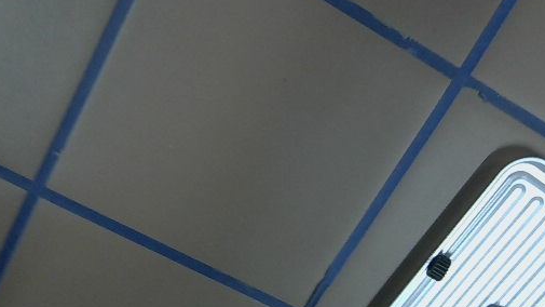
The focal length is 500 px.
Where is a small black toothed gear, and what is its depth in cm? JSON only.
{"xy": [439, 264], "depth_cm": 40.8}
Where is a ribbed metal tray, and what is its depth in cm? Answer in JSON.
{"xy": [540, 250], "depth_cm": 41.6}
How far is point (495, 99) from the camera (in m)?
0.38
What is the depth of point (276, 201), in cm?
40.1
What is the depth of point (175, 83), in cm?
37.0
